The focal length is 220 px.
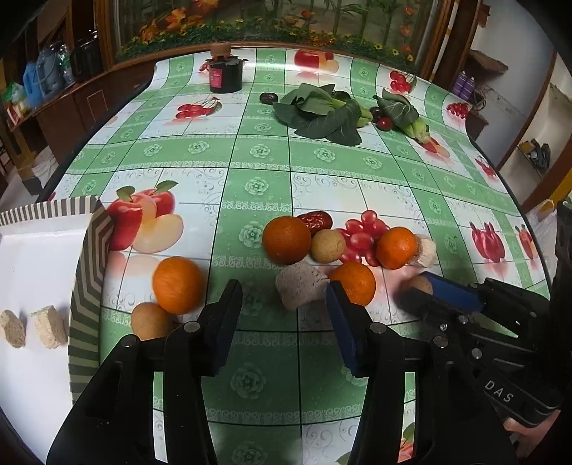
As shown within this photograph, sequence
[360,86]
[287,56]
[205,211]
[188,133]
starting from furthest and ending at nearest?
[360,86], [287,56], [188,133], [205,211]

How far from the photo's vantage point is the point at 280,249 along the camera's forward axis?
0.132m

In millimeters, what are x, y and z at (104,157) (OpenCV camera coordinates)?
(-225, -95, 196)

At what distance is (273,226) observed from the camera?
134 millimetres

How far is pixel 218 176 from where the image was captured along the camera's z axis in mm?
190

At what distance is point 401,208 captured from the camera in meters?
0.194

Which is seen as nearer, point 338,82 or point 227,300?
point 227,300

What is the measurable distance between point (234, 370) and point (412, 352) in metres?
0.095

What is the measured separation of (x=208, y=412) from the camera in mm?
90

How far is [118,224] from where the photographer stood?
0.492ft

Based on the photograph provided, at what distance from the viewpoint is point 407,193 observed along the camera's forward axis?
20.8 centimetres

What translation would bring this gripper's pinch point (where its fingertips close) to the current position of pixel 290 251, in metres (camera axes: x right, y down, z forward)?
(0.004, -0.024, 0.002)

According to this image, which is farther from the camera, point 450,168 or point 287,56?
point 287,56

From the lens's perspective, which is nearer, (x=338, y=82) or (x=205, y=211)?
(x=205, y=211)

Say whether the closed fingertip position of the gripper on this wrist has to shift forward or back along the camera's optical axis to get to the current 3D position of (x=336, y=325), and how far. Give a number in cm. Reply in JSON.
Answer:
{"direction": "back", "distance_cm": 3.5}

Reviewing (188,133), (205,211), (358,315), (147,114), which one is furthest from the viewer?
(147,114)

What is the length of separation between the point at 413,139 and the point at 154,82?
526 millimetres

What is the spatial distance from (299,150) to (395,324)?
0.619ft

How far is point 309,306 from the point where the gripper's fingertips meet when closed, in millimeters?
21

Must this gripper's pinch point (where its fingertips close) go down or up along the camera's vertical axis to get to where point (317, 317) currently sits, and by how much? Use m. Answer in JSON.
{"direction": "down", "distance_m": 0.019}

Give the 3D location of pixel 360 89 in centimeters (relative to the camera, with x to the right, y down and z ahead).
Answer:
(15.7, -29.6, 36.3)

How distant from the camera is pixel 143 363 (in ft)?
0.198

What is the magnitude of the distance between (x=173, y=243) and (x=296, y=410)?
14.0 centimetres

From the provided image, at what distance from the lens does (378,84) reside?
1.187ft

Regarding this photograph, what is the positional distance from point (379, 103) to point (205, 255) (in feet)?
1.074

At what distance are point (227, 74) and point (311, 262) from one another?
318 millimetres

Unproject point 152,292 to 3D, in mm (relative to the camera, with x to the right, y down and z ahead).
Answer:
(-88, 40, 126)
